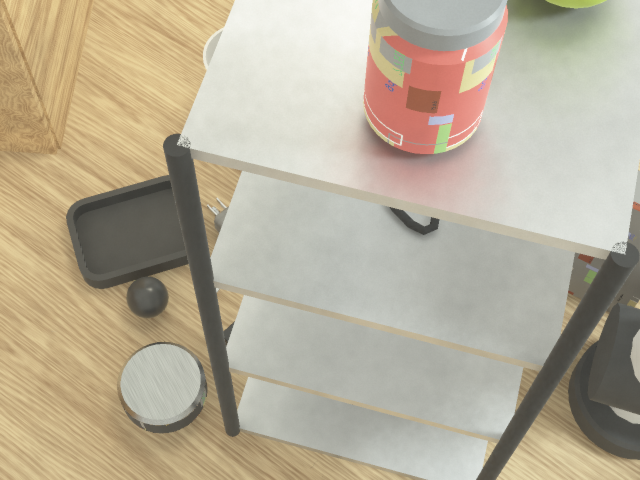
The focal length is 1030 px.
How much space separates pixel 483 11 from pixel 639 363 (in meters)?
0.51

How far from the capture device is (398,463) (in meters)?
0.98

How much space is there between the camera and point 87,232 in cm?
110.2

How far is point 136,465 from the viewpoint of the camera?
98.9 centimetres

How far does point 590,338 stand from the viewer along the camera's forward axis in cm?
105.7

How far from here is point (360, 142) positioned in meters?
0.56

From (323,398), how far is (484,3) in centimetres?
60.7

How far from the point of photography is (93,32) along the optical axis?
1.23 metres

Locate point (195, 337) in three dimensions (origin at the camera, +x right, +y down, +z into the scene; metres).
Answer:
(-0.127, 0.100, 1.051)

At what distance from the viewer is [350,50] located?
1.920 feet

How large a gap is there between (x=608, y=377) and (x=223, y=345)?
0.35m

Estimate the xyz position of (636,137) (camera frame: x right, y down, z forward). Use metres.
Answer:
(0.173, -0.056, 0.561)

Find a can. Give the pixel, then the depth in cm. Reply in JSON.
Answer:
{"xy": [162, 387], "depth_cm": 98.9}

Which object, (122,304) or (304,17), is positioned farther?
(122,304)

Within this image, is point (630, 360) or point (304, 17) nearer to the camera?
point (304, 17)

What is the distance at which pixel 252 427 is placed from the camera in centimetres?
99.7

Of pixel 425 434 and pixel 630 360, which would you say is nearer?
pixel 630 360

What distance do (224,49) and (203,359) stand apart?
514mm

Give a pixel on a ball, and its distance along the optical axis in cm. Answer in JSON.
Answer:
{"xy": [147, 297], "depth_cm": 102.6}
